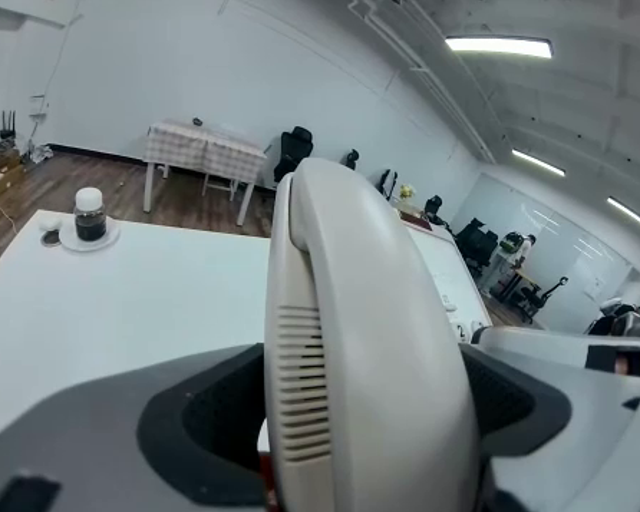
Between the spot at pixel (411,124) and the spot at pixel (194,121), the one that comes first in depth is the spot at pixel (194,121).
The spot at pixel (467,56) is at a depth of 2.14 meters.
The photo places the spot at pixel (326,53) at a depth of 2.18 meters.
Measured from the camera, the spot at pixel (402,128) is 3.22 meters away.
The distance between the camera and the spot at pixel (244,142) comes out to 2.00 meters.
